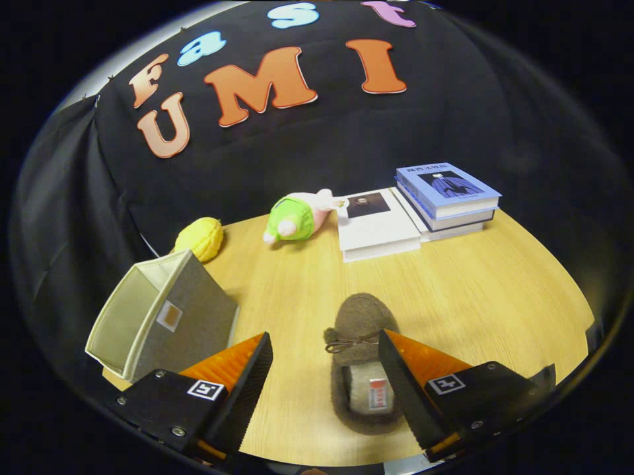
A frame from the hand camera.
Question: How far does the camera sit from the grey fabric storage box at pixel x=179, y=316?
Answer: 23.5 centimetres

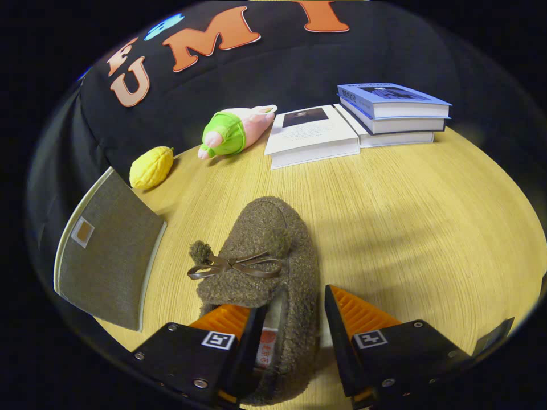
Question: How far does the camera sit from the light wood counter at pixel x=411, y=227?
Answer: 16.0 centimetres

